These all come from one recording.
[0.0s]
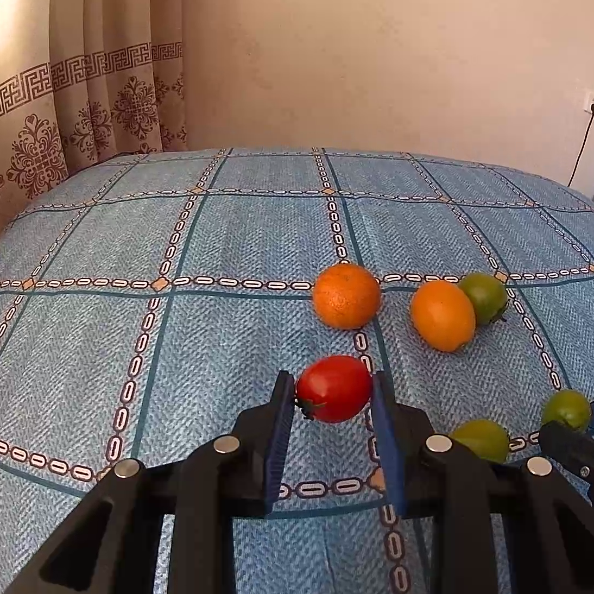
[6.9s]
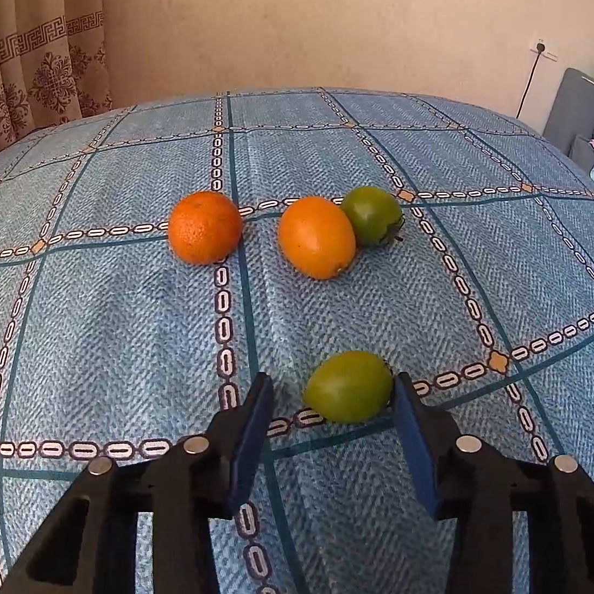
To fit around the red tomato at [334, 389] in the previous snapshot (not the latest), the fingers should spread 2.7 cm.
